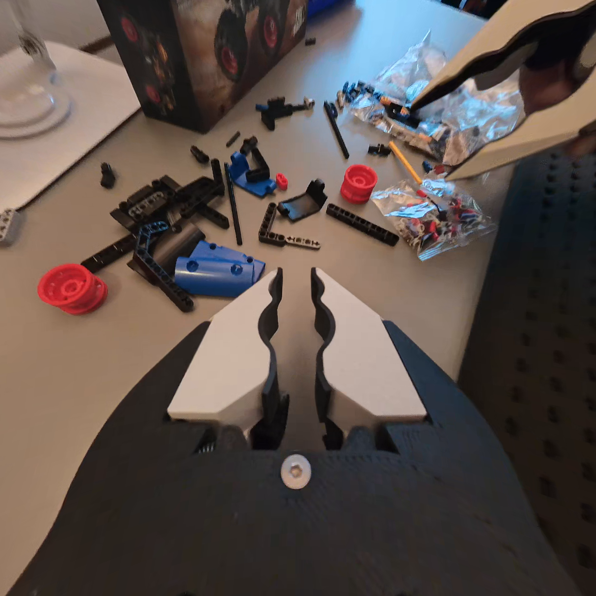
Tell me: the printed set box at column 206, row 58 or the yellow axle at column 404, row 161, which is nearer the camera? printed set box
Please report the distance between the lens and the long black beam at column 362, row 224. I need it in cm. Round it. 23
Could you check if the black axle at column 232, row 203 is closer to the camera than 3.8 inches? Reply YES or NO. NO
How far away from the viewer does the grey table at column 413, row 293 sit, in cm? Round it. 21
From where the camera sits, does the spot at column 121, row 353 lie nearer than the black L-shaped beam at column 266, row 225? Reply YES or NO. YES
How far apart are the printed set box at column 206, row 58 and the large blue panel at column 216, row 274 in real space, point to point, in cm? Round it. 20
